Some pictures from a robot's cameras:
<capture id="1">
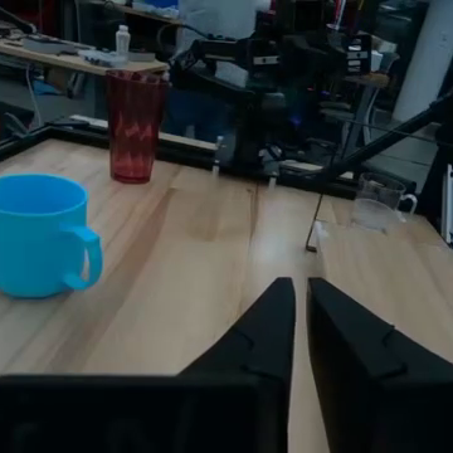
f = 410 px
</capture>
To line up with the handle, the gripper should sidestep left.
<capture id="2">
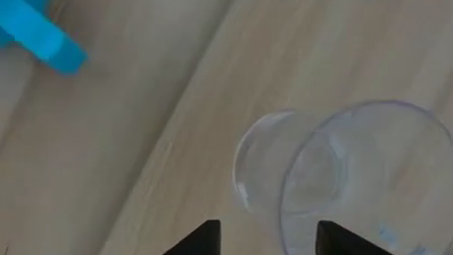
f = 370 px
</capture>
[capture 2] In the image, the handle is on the left.
